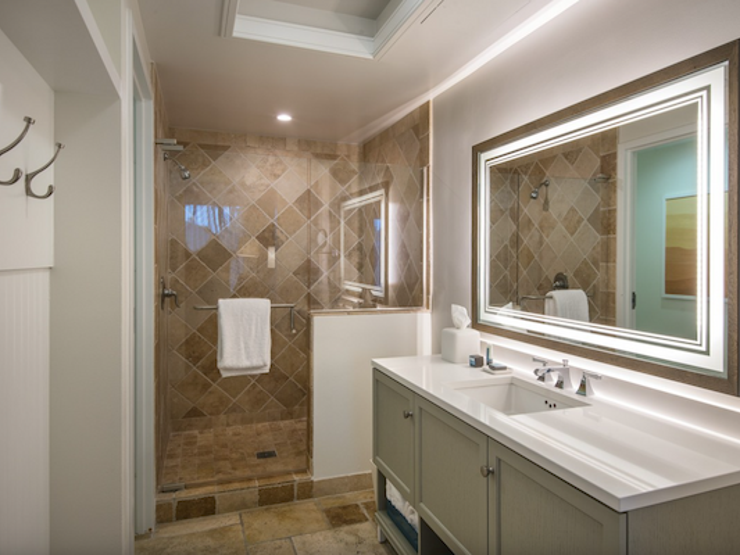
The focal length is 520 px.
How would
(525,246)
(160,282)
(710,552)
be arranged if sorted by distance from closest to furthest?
(710,552) → (525,246) → (160,282)

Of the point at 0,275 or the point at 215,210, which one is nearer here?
the point at 0,275

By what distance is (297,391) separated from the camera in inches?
145

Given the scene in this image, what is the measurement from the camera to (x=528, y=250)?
2203mm

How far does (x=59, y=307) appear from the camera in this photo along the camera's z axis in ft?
4.76

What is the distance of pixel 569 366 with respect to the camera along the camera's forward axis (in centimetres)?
190

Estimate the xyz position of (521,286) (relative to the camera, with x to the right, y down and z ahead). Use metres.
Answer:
(0.66, 0.04, 2.23)

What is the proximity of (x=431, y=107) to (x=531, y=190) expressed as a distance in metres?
1.11

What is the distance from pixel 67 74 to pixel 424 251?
6.90 feet

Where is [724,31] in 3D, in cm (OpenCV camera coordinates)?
(94, -65, 135)

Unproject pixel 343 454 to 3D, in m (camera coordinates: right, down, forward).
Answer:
(-0.15, 0.99, 2.90)

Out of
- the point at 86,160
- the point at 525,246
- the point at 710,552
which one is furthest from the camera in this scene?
the point at 525,246

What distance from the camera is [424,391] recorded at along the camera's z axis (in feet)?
6.25

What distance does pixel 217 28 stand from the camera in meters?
2.21

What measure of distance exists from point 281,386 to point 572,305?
2.29 metres

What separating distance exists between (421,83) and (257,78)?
887 mm

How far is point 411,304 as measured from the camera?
3.08m

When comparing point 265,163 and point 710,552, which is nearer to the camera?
point 710,552

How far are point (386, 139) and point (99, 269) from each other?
2.55m

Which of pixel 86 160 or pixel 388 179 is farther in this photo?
pixel 388 179

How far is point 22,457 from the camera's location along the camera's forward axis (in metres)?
1.28

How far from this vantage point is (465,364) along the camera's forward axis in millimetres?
2348

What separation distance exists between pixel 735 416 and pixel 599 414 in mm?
360
